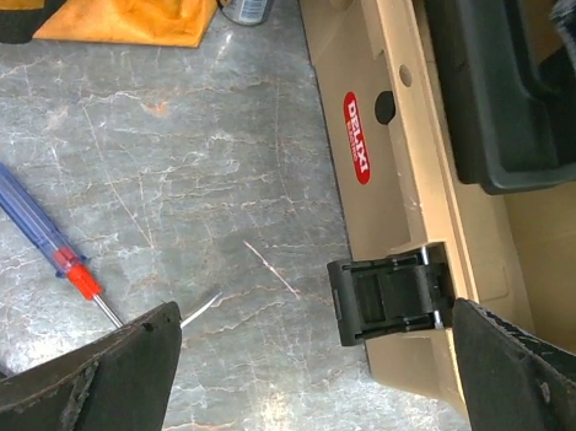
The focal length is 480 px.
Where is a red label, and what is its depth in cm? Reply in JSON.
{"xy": [349, 103], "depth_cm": 39.8}
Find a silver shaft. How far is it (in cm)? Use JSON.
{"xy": [112, 317], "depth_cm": 35.3}
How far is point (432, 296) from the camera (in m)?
0.289
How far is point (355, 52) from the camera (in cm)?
37.1
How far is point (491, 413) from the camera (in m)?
0.115
